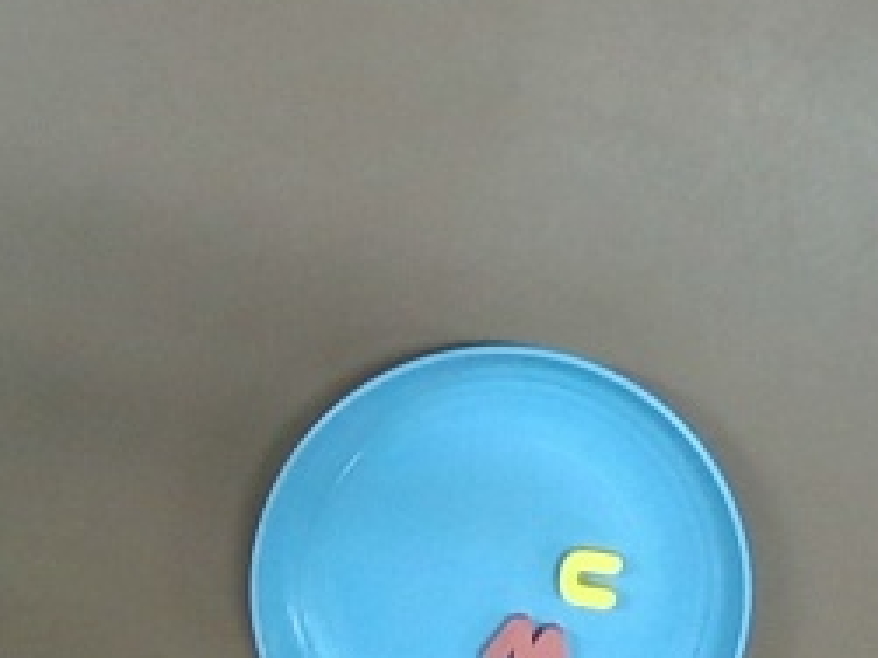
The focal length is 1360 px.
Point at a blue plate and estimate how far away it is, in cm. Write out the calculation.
Position in the image: (498, 547)
Opposite edges: (253, 591), (750, 591)
Apparent size = 750 - 253 = 497 px
Actual size ≈ 19.7 cm
Depth = focal length · actual size / apparent size = 1360 · 19.7 / 497 = 53.9 cm
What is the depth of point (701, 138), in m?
0.546
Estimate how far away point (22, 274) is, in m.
0.552
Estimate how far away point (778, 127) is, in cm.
54.5
